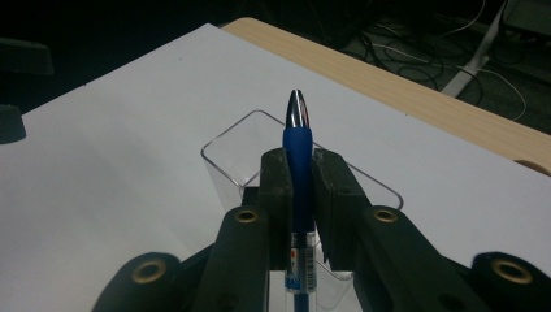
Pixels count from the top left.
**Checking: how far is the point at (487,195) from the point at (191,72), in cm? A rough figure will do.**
Estimated: 41 cm.

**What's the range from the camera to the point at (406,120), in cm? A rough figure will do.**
About 35 cm from the camera.

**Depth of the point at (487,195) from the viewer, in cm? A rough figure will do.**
28 cm from the camera.

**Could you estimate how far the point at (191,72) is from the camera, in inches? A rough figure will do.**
Roughly 17 in from the viewpoint.

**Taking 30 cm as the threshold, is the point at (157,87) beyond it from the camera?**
Yep.

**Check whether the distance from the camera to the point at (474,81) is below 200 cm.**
Yep.

